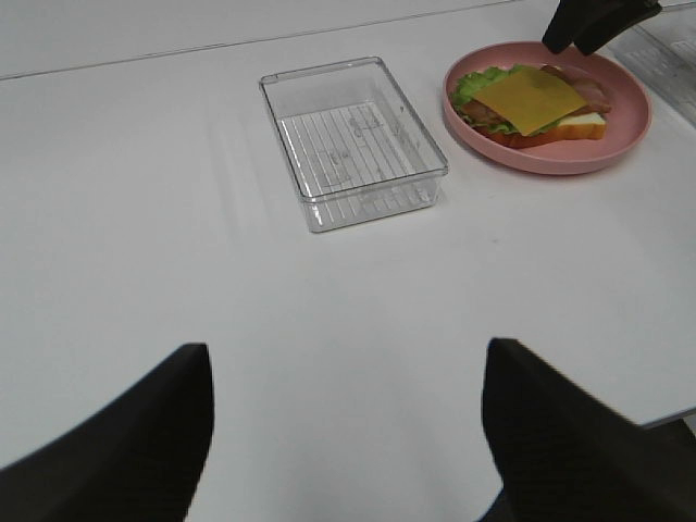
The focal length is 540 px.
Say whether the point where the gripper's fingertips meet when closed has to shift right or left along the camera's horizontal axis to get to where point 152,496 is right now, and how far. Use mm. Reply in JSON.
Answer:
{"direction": "left", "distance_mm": 31}

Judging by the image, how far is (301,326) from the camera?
1.362ft

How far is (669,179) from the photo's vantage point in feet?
1.711

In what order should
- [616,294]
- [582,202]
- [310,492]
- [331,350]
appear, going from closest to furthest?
[310,492] < [331,350] < [616,294] < [582,202]

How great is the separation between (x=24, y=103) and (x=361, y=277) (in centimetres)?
44.3

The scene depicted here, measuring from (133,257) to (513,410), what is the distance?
16.41 inches

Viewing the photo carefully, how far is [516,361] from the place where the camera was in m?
0.104

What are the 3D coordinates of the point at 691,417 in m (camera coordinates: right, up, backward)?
(0.238, -0.124, -0.374)

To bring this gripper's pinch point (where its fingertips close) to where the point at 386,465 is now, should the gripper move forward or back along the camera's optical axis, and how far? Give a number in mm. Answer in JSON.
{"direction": "forward", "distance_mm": 226}

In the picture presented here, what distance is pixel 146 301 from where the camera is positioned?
1.413 ft

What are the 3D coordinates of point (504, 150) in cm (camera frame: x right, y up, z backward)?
(15.1, 8.3, -51.3)

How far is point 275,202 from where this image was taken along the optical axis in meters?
0.503

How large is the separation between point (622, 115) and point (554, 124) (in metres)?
0.090

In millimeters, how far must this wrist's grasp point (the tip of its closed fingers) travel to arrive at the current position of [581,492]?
55

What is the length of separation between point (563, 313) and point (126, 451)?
401mm

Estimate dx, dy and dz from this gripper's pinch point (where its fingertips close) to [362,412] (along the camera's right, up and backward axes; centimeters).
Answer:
(1.1, -8.9, -24.9)

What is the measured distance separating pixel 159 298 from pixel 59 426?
0.112 m

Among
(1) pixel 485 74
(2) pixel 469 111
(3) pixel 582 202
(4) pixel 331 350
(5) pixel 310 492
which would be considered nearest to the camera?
(5) pixel 310 492

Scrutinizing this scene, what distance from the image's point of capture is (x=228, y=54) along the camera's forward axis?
67.1cm

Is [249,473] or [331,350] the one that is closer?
[249,473]

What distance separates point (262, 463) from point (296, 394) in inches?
1.99

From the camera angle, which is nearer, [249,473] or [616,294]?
[249,473]

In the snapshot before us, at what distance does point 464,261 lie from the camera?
1.500 ft

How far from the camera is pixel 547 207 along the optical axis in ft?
1.637

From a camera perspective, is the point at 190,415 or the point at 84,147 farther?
the point at 84,147

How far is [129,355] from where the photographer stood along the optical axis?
400 mm

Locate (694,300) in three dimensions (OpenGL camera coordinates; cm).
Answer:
(27.7, -5.0, -43.0)
